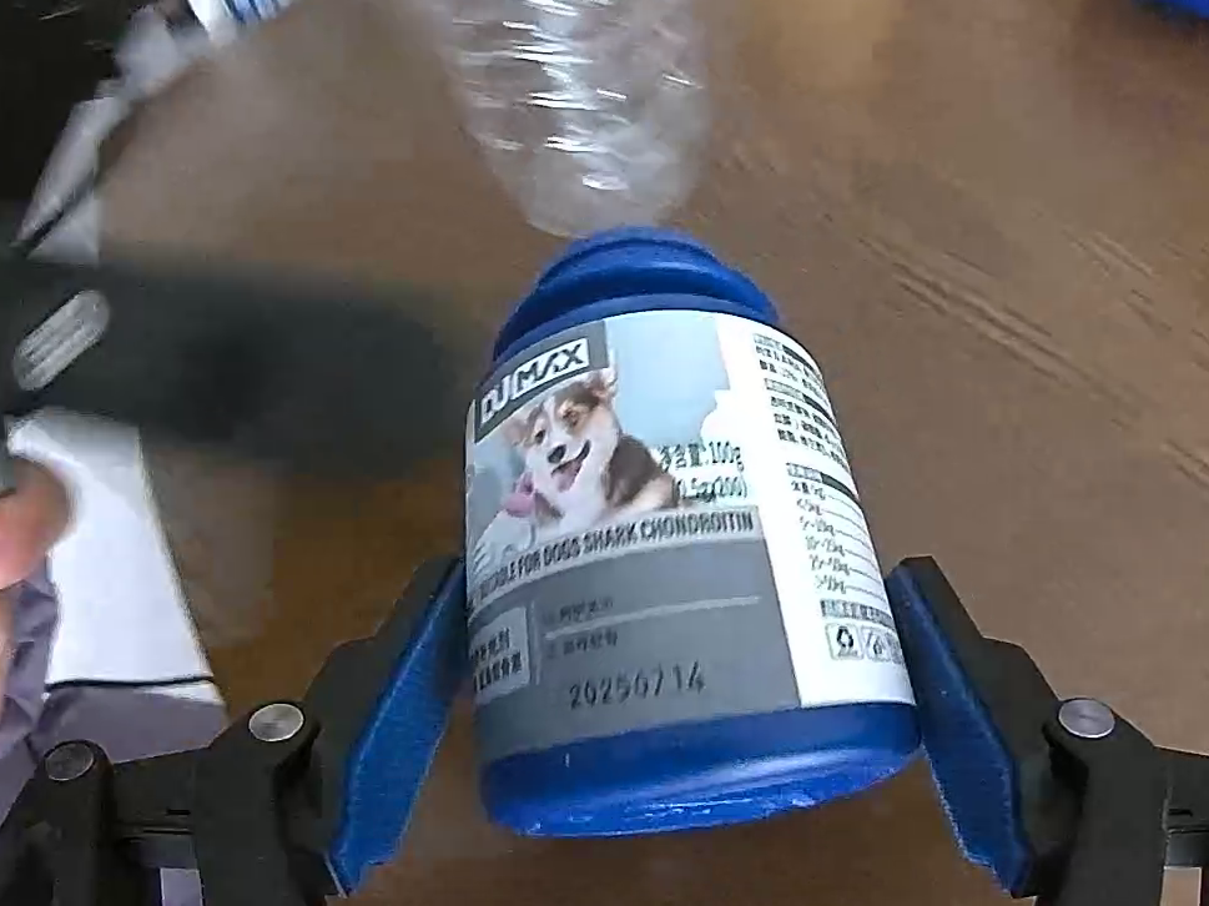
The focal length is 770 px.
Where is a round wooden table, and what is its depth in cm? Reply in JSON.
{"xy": [1131, 296], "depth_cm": 17.3}
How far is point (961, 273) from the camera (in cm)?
18.6
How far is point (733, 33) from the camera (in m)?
0.276
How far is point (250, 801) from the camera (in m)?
0.056
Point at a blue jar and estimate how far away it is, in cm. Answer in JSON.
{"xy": [688, 558], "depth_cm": 8.4}
